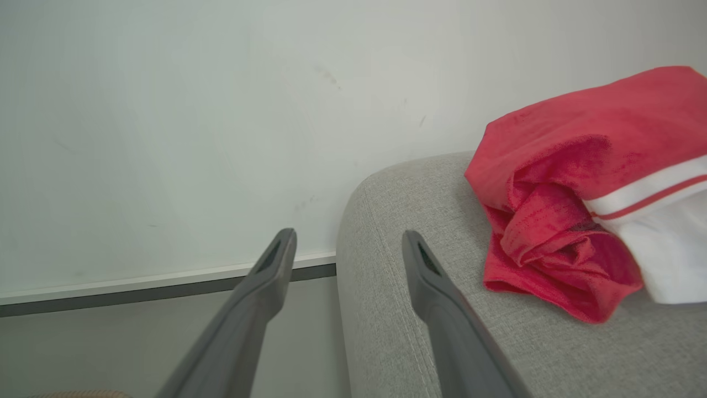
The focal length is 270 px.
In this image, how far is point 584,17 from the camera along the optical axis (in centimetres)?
39.6

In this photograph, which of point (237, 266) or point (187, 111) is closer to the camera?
point (187, 111)

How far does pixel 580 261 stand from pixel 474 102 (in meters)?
0.398

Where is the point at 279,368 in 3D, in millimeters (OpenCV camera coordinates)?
(-129, 264, 476)

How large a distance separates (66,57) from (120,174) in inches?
6.99

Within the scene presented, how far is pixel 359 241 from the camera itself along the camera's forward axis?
287 mm

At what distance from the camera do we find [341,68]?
1.321 feet

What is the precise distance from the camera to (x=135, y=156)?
16.87 inches

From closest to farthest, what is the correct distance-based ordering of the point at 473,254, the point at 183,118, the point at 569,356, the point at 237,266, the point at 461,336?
the point at 461,336 → the point at 569,356 → the point at 473,254 → the point at 183,118 → the point at 237,266

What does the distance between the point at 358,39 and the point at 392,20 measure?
0.054m

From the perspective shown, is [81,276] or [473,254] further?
[81,276]

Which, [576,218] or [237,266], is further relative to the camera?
[237,266]

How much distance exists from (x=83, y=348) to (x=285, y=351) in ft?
1.321

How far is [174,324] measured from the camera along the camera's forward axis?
1.798 ft

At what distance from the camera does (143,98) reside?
0.385m

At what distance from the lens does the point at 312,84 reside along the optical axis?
41.0 cm

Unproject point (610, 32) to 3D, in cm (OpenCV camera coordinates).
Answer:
(43.2, -31.4, 41.1)

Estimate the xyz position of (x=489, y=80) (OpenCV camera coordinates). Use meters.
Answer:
(0.231, -0.237, 0.442)

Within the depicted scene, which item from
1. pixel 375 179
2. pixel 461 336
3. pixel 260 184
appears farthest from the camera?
pixel 260 184

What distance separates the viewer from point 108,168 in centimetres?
43.3

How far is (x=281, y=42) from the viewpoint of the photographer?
0.373 meters

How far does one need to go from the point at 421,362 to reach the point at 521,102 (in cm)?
49.9

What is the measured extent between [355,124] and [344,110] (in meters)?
0.030
